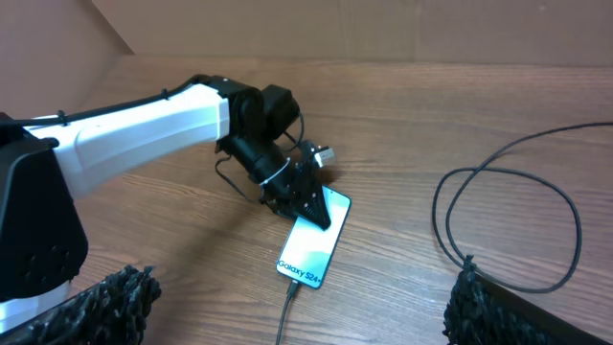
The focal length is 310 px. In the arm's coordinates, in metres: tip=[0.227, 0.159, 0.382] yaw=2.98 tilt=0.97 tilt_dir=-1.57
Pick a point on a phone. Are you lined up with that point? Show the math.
Phone: at (303, 263)
Spot straight below the gripper: (369, 334)
Error right in the image ≈ -0.094 m
Error up in the image ≈ 0.101 m
Image right, in the arm's axes = (cos(yaw), sin(yaw)) = (cos(2.98), sin(2.98)) = (-0.987, 0.161)
Image up, in the arm's axes = (-sin(yaw), cos(yaw)) = (-0.161, -0.987)
Move = error right * image right + error up * image up = -0.094 * (-0.987, 0.161) + 0.101 * (-0.161, -0.987) = (0.077, -0.115) m
New position = tip + move = (0.227, 0.159) + (0.077, -0.115) = (0.304, 0.044) m
Distance to move = sqrt(0.077^2 + (-0.115)^2) = 0.138 m
Lined up (within 0.02 m)? 0.138 >= 0.02, so no
